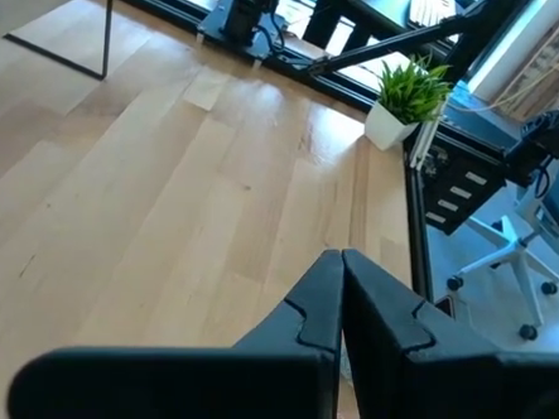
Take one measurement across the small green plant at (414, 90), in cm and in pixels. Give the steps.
Physical size ≈ 10.7 cm
Opposite edges: (380, 95), (449, 85)
Size in the image = √((449 - 380)² + (95 - 85)²) = 70 px
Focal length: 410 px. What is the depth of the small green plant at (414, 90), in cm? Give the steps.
Distance = focal length · physical size / size in the image = 410 · 10.7 / 70 = 62.7 cm
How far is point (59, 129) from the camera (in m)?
0.468
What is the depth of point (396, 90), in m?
0.639
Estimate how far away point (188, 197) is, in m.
0.476
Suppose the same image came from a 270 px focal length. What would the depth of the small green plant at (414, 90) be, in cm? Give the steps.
Distance = focal length · physical size / size in the image = 270 · 10.7 / 70 = 41.3 cm
